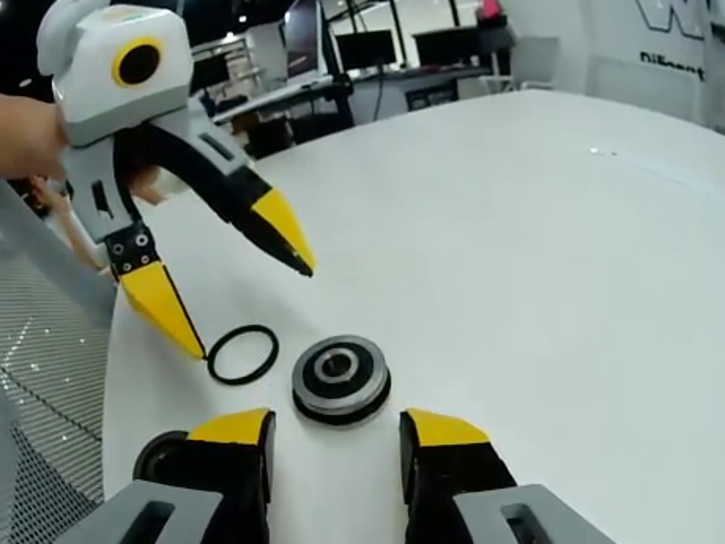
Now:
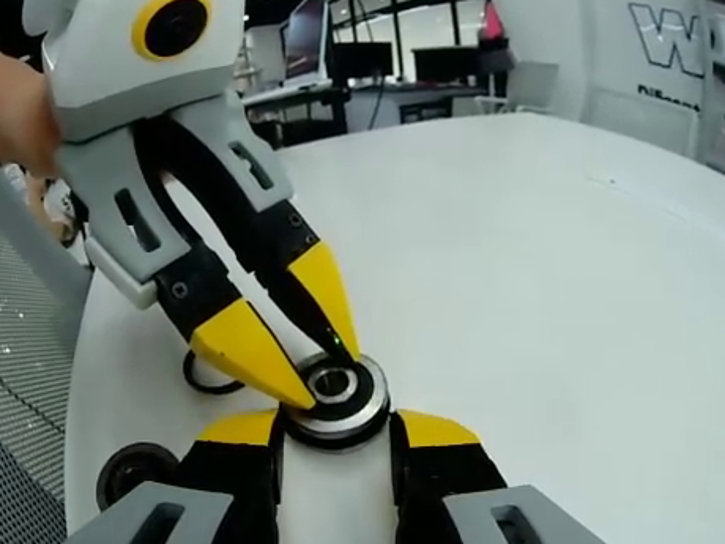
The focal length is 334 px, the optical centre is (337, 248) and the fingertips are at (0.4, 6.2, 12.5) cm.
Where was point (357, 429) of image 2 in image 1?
[360, 404]
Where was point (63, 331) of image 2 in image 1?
[90, 346]
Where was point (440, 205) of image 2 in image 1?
[443, 192]
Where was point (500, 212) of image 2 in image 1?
[502, 194]
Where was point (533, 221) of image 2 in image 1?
[535, 201]
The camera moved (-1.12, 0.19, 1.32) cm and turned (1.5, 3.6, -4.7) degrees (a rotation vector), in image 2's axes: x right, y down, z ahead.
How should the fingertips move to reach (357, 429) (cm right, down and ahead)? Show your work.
In image 1: (360, 404)
Lens distortion: large, but it mostly cancels out here
Without the rotation = (360, 404) rotated by (-1.5, -3.6, 4.7) degrees = (326, 415)
Disparity in x = 326 − 357 = -31 px
Pixels from centre = 326 − 337 = -11 px
Depth = (focal length × move right − pixels from centre × move ahead) ÷ disparity = (334 × (-1.12) − (-11) × 1.32) ÷ (-31) = (-374.08 − (-14.52)) ÷ (-31) = -359.56 ÷ (-31) = 11.6 cm
Right of the camera ≈ 0.8 cm
Down from the camera ≈ 7.0 cm
From the fingertips = (right, down, depth) − fingertips = (0.8, 7.0, 11.6) − (0.4, 6.2, 12.5) = (0.4, 0.8, -0.9) cm
Between the fingers? yes
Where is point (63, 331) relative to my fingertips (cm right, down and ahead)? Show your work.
In image 1: (90, 346)
Lens distortion: too large to triangulate
Estimated depth ≈ 18.7 cm
Right of the camera ≈ -21.1 cm
Down from the camera ≈ 6.5 cm
From the fingertips = (right, down, depth) − fingertips = (-21.1, 6.5, 18.7) − (0.4, 6.2, 12.5) = (-21.5, 0.3, 6.2) cm
Between the fingers? no
